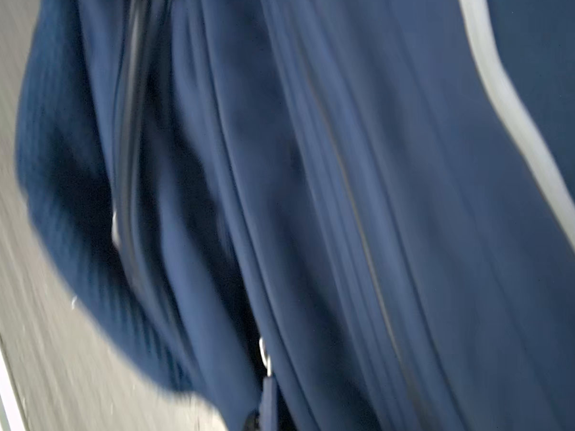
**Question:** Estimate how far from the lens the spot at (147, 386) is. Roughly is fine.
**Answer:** 8 in

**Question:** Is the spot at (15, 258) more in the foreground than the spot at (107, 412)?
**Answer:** no

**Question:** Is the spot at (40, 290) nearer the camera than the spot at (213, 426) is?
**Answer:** no

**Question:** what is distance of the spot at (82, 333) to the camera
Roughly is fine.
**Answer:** 9 in

